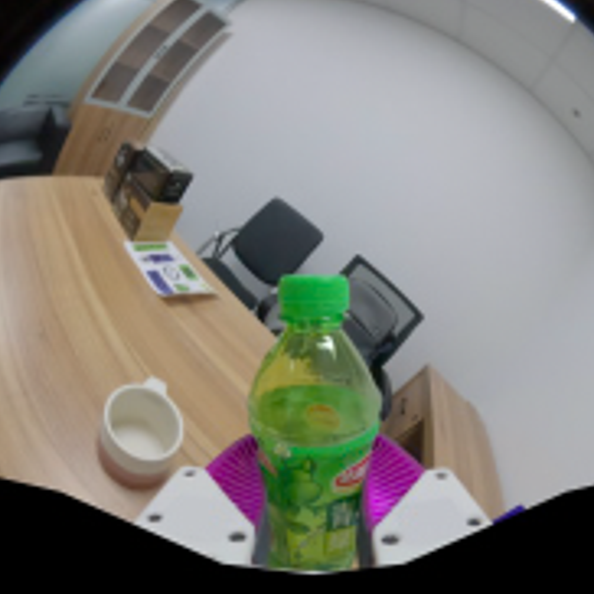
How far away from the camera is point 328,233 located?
158.0cm

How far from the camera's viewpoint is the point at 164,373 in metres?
0.337

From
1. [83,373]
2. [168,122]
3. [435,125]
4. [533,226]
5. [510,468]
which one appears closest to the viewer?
[83,373]

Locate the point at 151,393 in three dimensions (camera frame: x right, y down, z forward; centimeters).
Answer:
(-13.3, 8.4, 22.3)

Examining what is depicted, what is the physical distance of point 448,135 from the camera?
1237mm

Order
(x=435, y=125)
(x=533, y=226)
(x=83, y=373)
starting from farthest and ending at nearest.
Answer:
(x=435, y=125), (x=533, y=226), (x=83, y=373)

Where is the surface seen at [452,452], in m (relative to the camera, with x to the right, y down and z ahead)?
(0.448, 0.448, 0.649)

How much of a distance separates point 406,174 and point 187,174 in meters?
1.269

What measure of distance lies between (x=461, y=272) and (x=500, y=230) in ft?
1.129

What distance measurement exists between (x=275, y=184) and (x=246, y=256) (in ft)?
1.806

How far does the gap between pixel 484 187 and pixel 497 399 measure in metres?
1.127

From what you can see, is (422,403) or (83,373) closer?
(83,373)

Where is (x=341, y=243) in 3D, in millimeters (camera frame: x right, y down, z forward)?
(242, -303, 1561)

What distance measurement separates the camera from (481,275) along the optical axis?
1294 mm

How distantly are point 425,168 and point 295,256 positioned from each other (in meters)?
0.867

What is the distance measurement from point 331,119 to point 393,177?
0.533 meters

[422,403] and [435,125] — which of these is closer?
[422,403]

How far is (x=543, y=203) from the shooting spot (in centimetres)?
107.4

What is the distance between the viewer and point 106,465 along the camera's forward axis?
0.585 ft

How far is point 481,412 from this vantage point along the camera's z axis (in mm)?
1148

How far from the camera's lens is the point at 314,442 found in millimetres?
84

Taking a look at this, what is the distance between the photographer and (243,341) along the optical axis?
505 mm

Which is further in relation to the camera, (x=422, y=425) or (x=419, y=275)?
(x=419, y=275)
